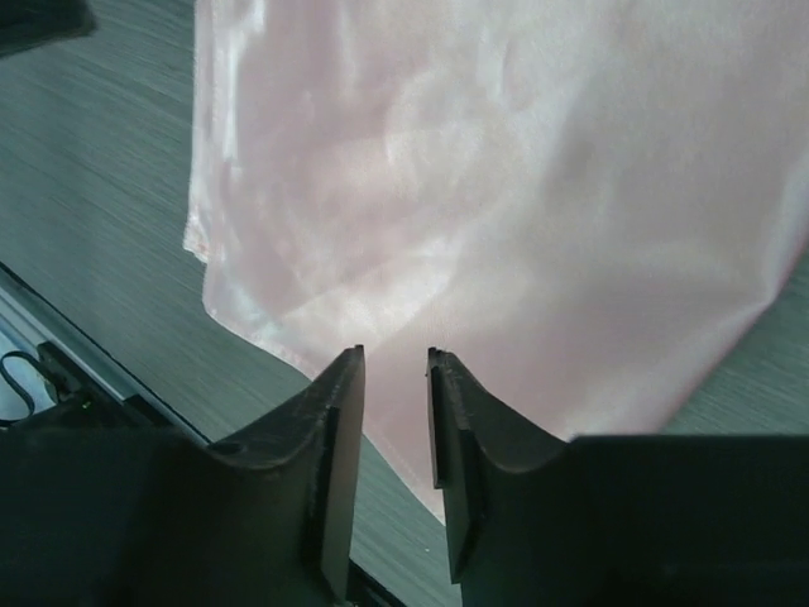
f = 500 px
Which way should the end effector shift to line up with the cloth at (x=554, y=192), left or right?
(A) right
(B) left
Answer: (A) right
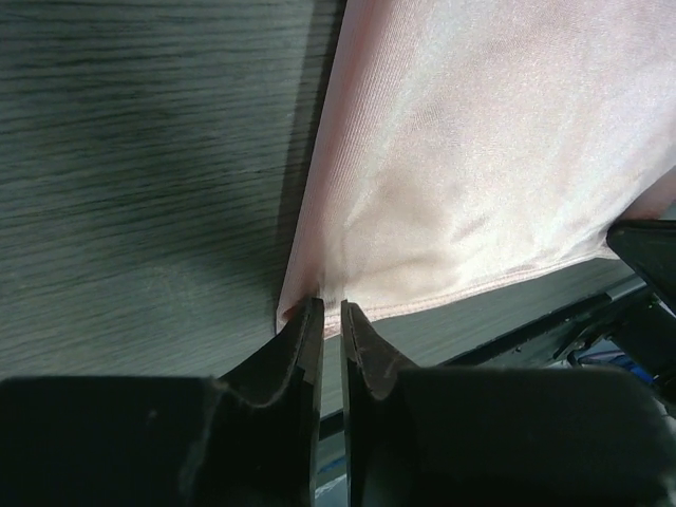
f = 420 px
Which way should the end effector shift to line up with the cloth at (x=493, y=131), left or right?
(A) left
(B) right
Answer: (B) right
